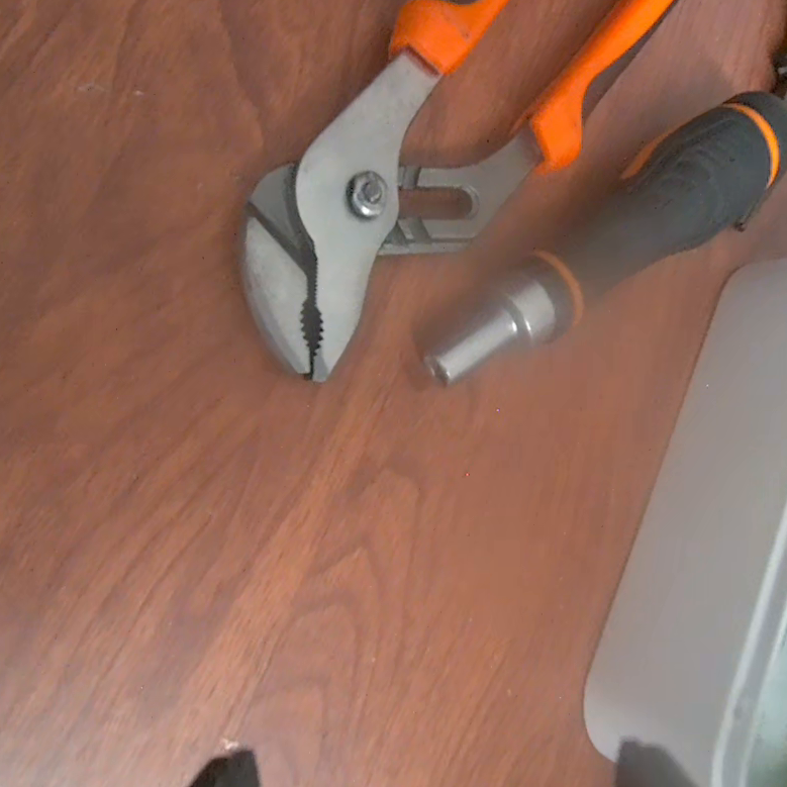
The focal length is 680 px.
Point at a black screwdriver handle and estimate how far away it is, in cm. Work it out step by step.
Location: (696, 183)
Opposite edges: (640, 155), (696, 246)
Size in the image = sqrt((696 - 640)^2 + (246 - 155)^2) = 107 px
True size ≈ 3.2 cm
Depth = focal length * true size / size in the image = 680 * 3.2 / 107 = 20.3 cm
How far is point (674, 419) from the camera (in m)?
0.248
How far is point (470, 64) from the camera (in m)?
0.203
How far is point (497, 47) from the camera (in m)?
0.207
